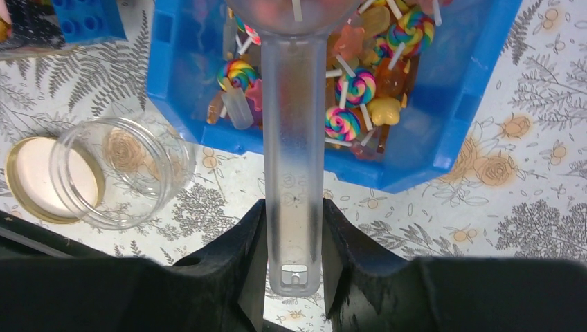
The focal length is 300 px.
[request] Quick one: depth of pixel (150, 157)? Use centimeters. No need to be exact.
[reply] 27 centimeters.
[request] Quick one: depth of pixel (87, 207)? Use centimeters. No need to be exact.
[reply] 29 centimeters.
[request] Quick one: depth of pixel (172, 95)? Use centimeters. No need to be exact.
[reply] 15 centimeters.
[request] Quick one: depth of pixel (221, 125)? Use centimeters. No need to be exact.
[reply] 21 centimeters.
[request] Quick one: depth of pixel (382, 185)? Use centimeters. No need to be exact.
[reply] 20 centimeters.
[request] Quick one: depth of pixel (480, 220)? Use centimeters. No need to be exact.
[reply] 27 centimeters.
